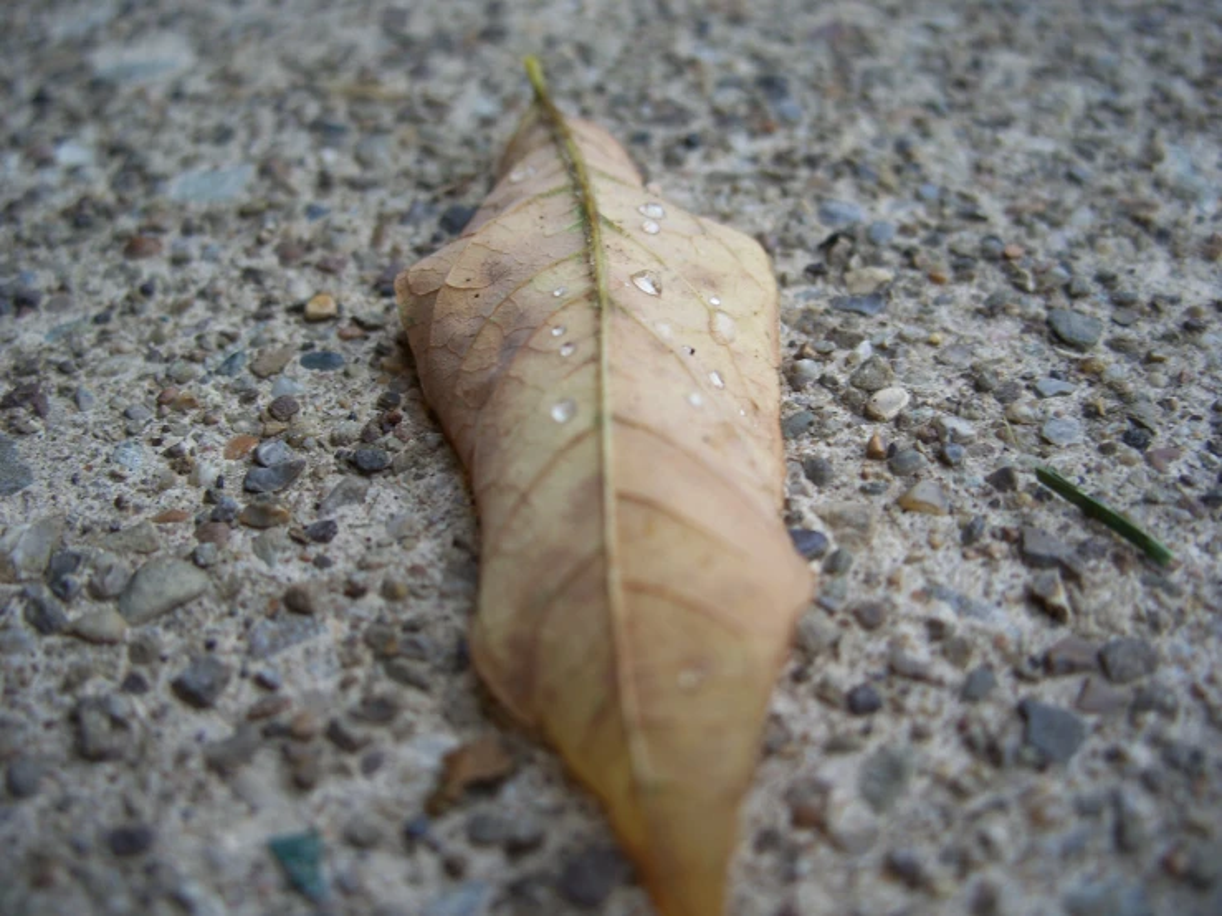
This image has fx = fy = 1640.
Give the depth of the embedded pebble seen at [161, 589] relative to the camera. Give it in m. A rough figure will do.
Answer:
I'd say 0.20 m.
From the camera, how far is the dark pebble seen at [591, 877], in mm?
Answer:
Maybe 177 mm.
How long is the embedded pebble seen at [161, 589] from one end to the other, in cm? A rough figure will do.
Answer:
Maybe 1 cm.
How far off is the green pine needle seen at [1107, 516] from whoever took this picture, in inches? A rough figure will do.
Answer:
Looks like 8 in.
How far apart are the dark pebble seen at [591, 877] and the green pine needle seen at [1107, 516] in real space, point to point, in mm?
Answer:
About 79 mm, straight-line.
